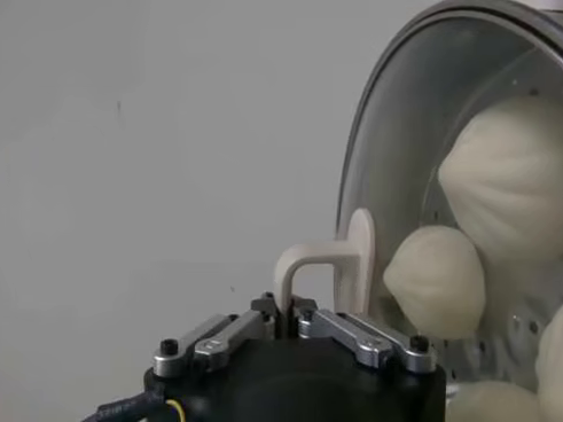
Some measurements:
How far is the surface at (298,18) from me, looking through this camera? 44.7 centimeters
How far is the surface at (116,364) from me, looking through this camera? 50.3 centimeters
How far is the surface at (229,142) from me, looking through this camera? 46.6 centimeters
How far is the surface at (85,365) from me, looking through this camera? 50.1 centimeters
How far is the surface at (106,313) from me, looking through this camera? 49.2 centimeters
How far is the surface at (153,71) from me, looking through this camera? 44.3 centimeters
